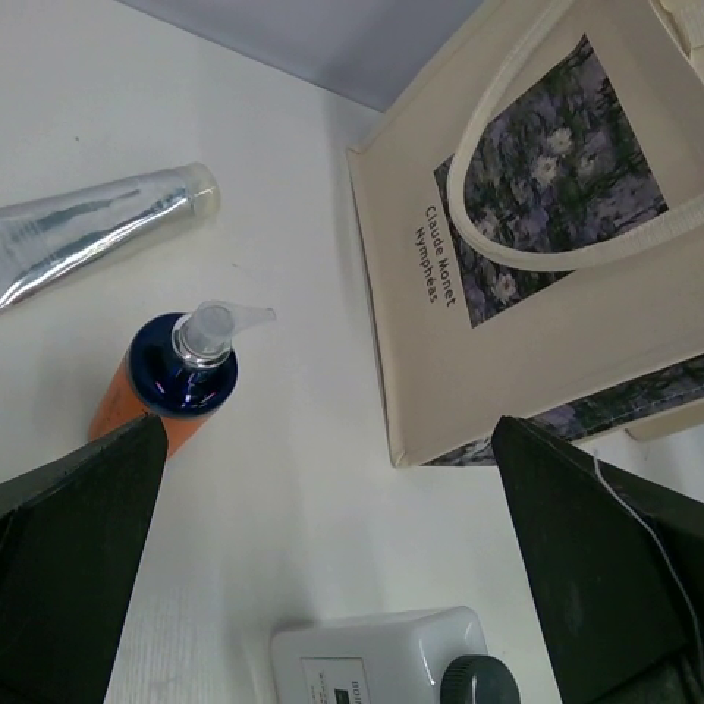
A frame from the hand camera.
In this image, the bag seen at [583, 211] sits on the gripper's right.
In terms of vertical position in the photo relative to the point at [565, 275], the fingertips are further down.
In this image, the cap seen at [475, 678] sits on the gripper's right.
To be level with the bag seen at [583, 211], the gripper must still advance 261 mm.
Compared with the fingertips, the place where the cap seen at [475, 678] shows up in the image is lower.
